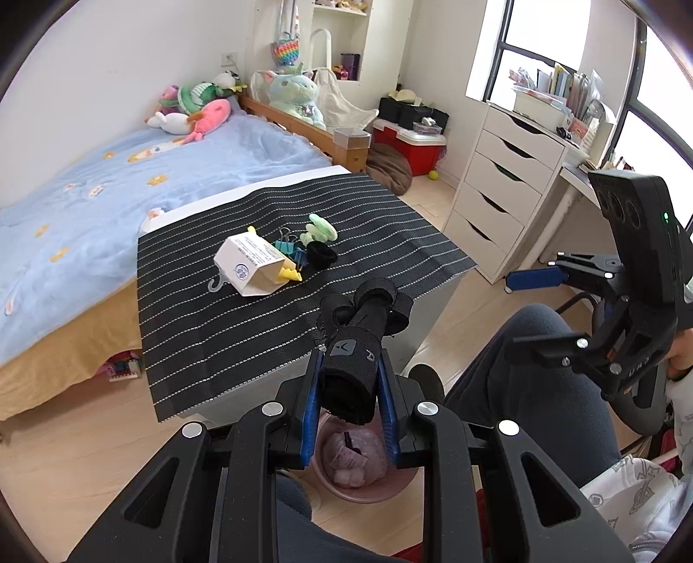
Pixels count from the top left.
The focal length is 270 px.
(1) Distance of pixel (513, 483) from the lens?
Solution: 4.4 centimetres
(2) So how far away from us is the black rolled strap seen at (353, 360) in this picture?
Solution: 10.0 centimetres
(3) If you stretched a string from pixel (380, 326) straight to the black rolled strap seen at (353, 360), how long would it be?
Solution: 3.5 centimetres
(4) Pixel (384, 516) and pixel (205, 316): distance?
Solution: 62.3 centimetres
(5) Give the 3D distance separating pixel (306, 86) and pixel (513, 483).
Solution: 131.2 centimetres
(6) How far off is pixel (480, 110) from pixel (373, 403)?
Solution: 176.4 centimetres
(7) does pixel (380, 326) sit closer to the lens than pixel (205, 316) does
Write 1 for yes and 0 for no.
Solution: 1
